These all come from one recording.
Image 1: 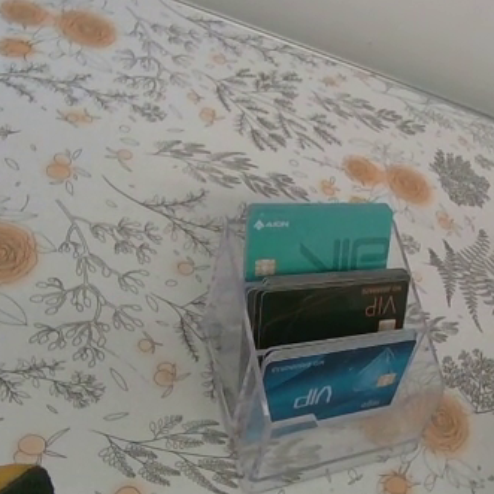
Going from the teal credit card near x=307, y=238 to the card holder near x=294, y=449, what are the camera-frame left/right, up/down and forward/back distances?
Left: 0.6 cm, down: 10.5 cm, back: 1.5 cm
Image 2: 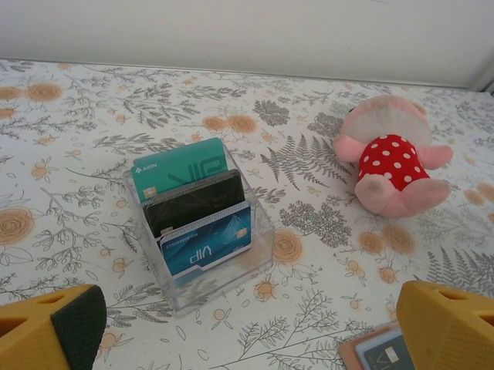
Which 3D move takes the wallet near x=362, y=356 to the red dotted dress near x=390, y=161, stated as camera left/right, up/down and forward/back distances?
Right: 6.8 cm, up: 17.5 cm, forward: 9.3 cm
